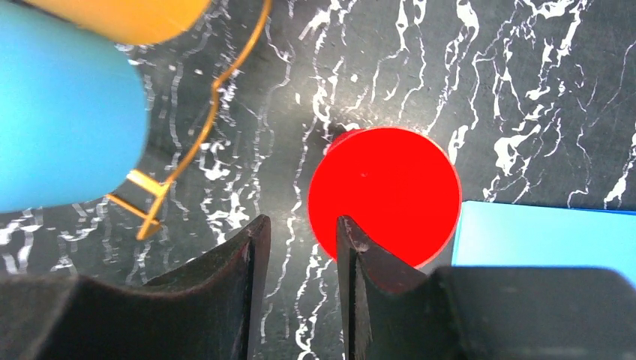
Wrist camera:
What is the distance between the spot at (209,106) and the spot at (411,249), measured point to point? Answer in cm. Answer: Around 24.9cm, point to point.
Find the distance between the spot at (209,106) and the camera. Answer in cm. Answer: That's 33.0cm.
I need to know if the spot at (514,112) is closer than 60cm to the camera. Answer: Yep
